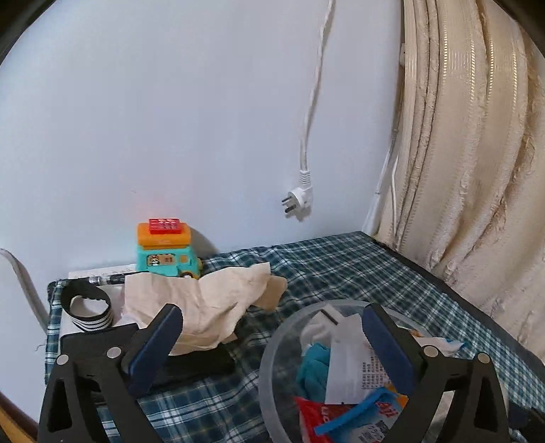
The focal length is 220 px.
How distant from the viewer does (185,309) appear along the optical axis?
0.193 metres

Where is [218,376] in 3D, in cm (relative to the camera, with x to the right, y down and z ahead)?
(-4.8, 13.3, 15.1)

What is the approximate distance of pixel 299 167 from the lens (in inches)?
14.05

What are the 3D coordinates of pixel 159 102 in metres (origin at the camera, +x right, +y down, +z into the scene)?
(-0.129, -0.141, 0.201)

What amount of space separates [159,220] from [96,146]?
0.407 feet

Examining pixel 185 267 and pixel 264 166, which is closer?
pixel 185 267

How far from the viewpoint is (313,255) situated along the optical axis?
0.396 meters

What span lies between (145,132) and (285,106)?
0.649 ft

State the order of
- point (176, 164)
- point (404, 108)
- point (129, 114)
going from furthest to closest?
point (404, 108), point (176, 164), point (129, 114)

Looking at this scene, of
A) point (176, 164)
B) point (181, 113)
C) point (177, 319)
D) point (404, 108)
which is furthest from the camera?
point (404, 108)

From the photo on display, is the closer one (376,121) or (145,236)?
(145,236)

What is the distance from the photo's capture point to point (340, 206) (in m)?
0.477

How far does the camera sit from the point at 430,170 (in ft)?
1.210

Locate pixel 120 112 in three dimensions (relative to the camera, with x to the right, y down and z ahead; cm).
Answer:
(-16.9, -12.8, 17.9)

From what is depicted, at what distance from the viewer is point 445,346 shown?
0.123 m

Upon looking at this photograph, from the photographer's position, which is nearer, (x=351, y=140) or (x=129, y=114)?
(x=129, y=114)

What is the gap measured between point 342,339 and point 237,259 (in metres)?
0.206

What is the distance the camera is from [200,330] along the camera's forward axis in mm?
177

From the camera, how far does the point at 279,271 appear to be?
0.321 meters

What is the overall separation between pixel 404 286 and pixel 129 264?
0.471 metres

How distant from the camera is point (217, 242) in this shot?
32.9 centimetres

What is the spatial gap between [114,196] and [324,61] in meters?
0.372

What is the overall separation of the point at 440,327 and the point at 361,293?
16.5cm
